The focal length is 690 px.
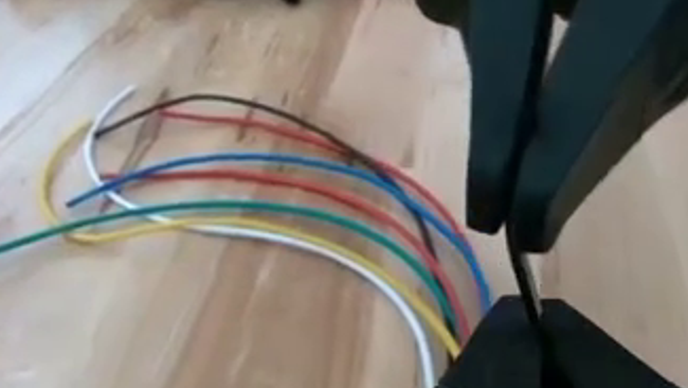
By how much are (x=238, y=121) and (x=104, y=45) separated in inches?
4.67

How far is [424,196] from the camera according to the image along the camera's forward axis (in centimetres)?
24.7

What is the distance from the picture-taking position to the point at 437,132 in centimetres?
28.1

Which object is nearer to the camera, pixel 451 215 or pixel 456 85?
pixel 451 215

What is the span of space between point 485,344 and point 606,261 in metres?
0.140

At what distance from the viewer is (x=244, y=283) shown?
0.736 ft

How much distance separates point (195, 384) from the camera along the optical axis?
19.4 centimetres

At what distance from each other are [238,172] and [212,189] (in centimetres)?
1.2

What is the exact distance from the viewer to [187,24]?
1.297ft

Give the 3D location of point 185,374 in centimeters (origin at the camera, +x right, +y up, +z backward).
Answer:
(-4.2, -4.9, -19.8)

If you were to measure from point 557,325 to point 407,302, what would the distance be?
120 mm

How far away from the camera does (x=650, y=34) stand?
8.9cm

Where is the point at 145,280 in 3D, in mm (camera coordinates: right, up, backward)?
(-61, -28, -231)

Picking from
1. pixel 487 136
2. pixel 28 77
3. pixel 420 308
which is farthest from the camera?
pixel 28 77

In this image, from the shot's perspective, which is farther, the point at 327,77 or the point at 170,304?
the point at 327,77

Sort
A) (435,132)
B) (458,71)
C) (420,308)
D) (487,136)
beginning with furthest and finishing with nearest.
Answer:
(458,71) > (435,132) > (420,308) > (487,136)

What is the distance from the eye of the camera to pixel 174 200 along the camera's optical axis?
0.265 m

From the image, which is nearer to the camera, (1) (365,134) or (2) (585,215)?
(2) (585,215)

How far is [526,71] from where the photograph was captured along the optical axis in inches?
3.48

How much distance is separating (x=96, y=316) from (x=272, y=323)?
5.4 centimetres

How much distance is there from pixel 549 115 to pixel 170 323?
155mm

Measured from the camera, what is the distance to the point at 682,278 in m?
0.196

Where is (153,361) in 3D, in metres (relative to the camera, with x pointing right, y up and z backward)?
(-0.052, -0.047, -0.203)
